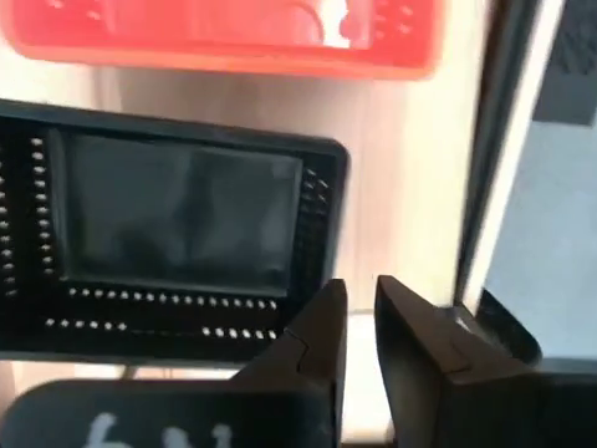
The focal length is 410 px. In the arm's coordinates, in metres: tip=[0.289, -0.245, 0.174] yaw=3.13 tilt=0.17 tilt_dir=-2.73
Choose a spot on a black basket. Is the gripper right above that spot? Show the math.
Black basket: at (139, 224)
Going straight down, the gripper lands at: (298, 184)
Offset right in the image ≈ -0.103 m
Offset up in the image ≈ -0.025 m
Image right, in the arm's axes = (cos(yaw), sin(yaw)) = (cos(3.13), sin(3.13)) = (-1.000, 0.012)
Image up, in the arm's axes = (-sin(yaw), cos(yaw)) = (-0.012, -1.000)
Move = offset right × image right + offset up × image up = -0.103 × (-1.000, 0.012) + (-0.025) × (-0.012, -1.000) = (0.103, 0.024) m
Target = tip + move = (0.289, -0.245) + (0.103, 0.024) = (0.392, -0.221) m
Distance to move = √(0.103² + 0.024²) = 0.106 m
Lined up (within 0.02 m)? 0.106 ≥ 0.02, so no
